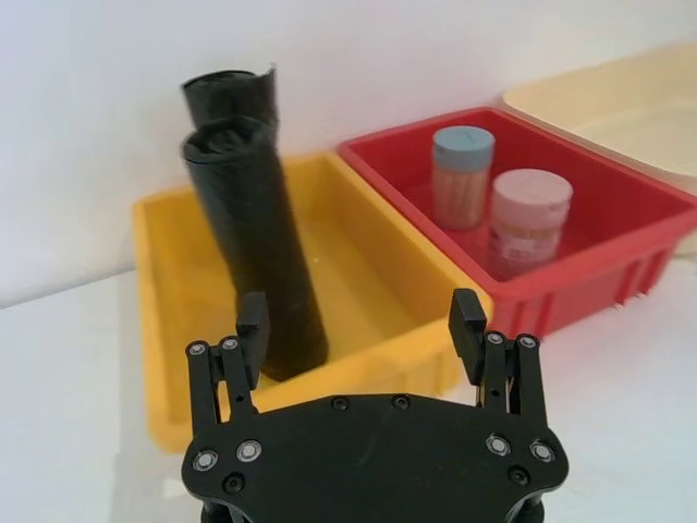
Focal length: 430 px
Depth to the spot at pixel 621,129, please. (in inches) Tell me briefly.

The depth of the spot at pixel 621,129 is 22.9in.

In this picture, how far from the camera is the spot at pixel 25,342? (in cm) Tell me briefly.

The spot at pixel 25,342 is at a depth of 32.0cm.

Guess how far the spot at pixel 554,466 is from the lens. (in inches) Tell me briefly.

In this image, the depth of the spot at pixel 554,466 is roughly 3.9in.

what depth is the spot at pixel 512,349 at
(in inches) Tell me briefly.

Relative to the camera, the spot at pixel 512,349 sits at a depth of 5.8in.

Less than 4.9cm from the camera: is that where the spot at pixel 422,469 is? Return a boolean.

false

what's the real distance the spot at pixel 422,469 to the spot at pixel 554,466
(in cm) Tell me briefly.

The 3D distance between the spot at pixel 422,469 and the spot at pixel 554,466 comes to 3.1cm.

